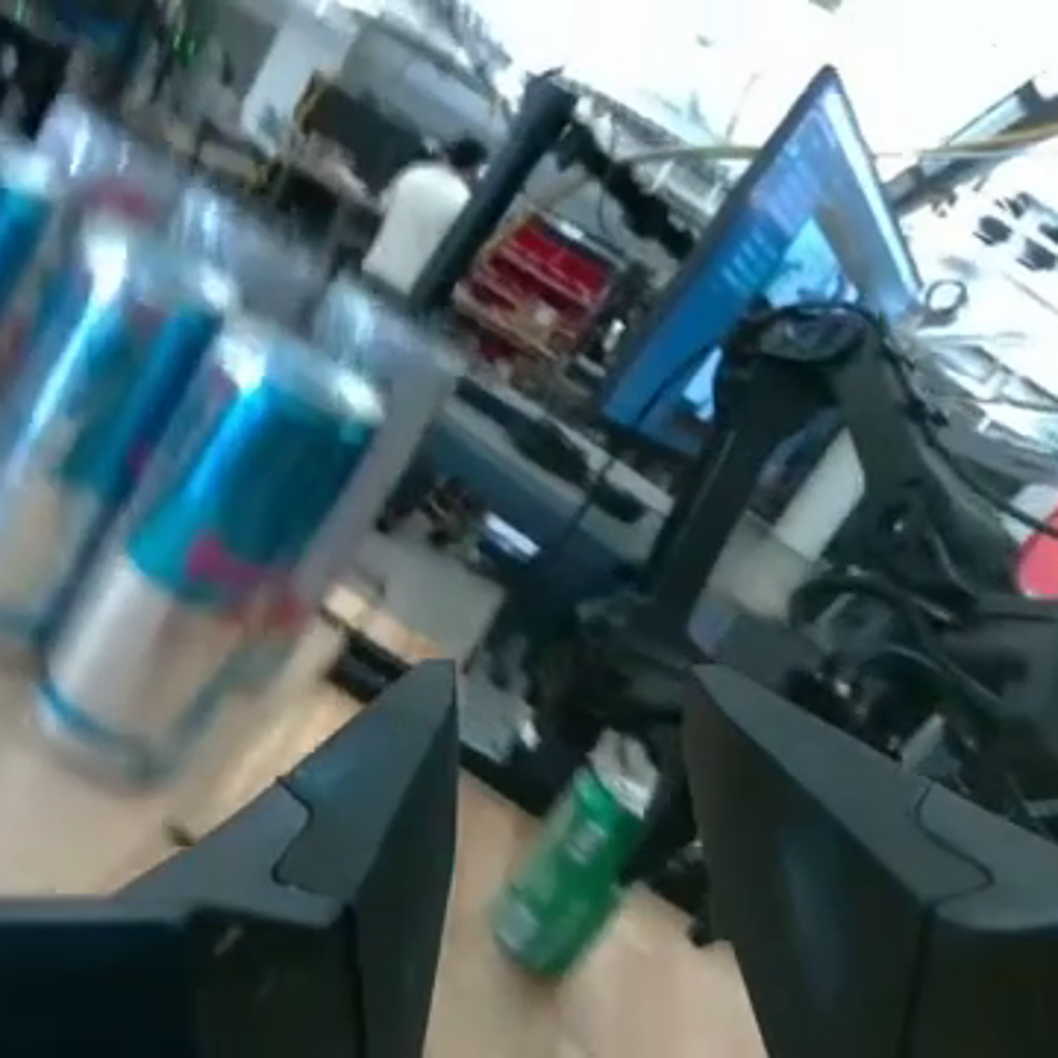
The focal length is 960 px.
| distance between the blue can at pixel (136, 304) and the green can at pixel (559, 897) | 410 mm |
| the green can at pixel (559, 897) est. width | 56 mm |
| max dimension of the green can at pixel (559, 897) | 129 mm |
